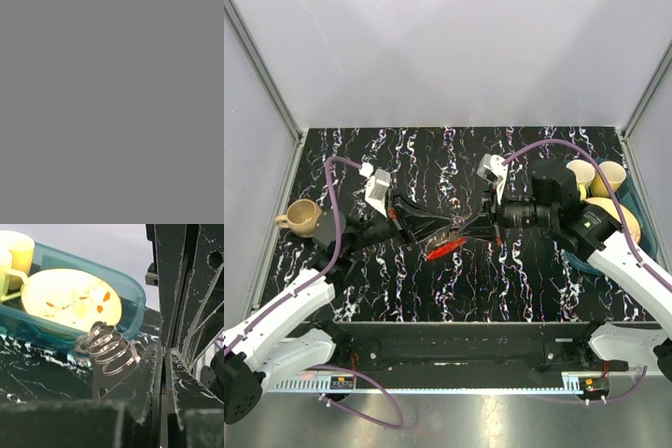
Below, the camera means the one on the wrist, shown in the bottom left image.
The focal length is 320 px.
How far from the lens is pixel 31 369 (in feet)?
1.890

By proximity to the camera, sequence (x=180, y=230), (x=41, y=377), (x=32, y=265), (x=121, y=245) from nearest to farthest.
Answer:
(x=180, y=230) < (x=41, y=377) < (x=32, y=265) < (x=121, y=245)

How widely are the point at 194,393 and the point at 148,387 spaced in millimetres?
14

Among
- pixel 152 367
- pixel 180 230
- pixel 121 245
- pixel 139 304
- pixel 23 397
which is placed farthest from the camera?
pixel 121 245

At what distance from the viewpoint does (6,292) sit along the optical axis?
25.05 inches

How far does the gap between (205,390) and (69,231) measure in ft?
2.593

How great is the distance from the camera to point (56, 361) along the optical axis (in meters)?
0.600

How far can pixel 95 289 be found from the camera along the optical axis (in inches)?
28.14

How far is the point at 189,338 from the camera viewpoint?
0.561 feet

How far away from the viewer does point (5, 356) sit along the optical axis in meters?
0.583

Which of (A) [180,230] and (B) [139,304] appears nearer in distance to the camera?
(A) [180,230]

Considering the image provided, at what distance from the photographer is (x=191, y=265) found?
0.172m

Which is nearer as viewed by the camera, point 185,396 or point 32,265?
point 185,396

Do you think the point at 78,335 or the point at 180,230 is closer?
the point at 180,230

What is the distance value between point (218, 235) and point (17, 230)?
0.791 metres

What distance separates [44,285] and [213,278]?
55.2cm

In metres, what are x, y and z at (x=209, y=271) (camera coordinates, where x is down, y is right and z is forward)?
(-0.035, 0.052, 0.163)

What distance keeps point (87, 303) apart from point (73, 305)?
31 mm

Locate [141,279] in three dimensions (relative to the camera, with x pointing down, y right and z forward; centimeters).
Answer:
(-15.2, 8.1, 84.1)

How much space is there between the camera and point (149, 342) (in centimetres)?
70.4

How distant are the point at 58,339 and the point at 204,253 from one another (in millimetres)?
465

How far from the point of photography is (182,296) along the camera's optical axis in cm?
17.2

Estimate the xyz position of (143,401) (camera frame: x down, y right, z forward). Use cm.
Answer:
(1.7, 0.8, 8.2)
